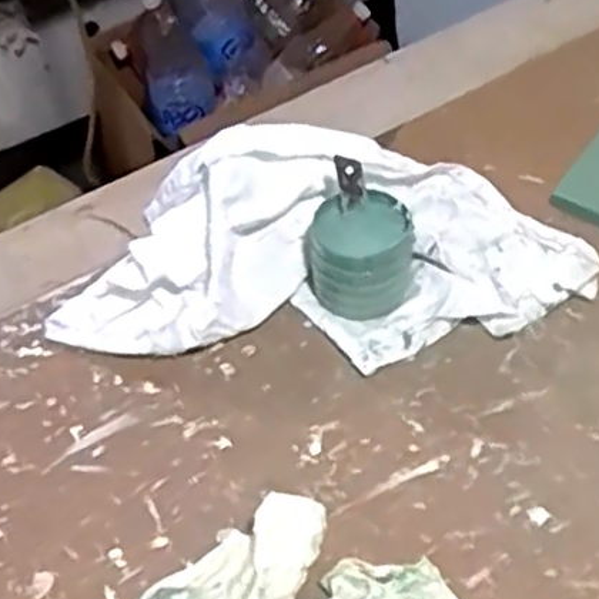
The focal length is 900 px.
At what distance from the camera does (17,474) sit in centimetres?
55.7

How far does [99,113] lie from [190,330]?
51.34 inches

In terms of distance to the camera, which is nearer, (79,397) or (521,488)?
(521,488)

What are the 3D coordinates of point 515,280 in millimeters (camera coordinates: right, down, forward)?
(149, -13, 617)

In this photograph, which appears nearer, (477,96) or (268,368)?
(268,368)

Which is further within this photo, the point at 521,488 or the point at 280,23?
the point at 280,23

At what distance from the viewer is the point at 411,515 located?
0.521m

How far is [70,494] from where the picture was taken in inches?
21.50

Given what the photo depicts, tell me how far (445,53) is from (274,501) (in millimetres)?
502

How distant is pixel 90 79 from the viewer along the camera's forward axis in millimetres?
1722

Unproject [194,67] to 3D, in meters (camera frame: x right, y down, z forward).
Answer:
(-0.181, -0.401, 1.561)

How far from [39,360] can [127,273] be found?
83mm

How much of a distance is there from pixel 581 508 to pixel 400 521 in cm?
10.6

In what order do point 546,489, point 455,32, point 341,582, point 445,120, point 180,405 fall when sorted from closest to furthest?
point 341,582 → point 546,489 → point 180,405 → point 445,120 → point 455,32

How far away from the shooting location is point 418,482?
537 mm

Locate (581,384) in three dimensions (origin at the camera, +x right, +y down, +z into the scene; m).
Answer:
(0.182, 0.055, 0.577)

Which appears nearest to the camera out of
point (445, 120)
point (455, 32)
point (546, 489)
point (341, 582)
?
point (341, 582)

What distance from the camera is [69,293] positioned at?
64.2 cm

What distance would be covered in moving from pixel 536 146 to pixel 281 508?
40.4cm

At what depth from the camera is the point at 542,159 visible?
2.420 feet

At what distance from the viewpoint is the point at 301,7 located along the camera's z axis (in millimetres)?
1647

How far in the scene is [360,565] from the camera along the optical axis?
0.490 meters

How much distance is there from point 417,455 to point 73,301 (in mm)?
263
